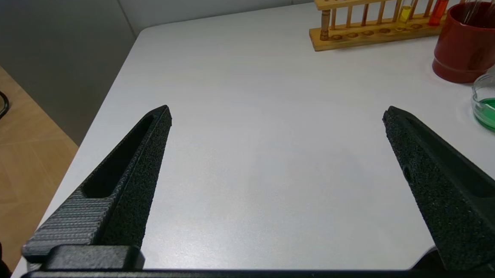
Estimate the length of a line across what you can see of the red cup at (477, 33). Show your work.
Actual size ≈ 11.1 cm
Edge pixels: (461, 83), (489, 2)
Apparent size = √((489 − 461)² + (83 − 2)²) = 86 px
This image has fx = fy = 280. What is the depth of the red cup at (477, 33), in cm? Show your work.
Depth = focal length × actual size ÷ apparent size = 280 × 11.1 ÷ 86 = 36.1 cm
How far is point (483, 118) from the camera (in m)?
0.335
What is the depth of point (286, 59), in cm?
49.3
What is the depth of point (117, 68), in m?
0.794
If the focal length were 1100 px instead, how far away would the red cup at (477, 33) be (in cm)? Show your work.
Depth = focal length × actual size ÷ apparent size = 1100 × 11.1 ÷ 86 = 142.0 cm
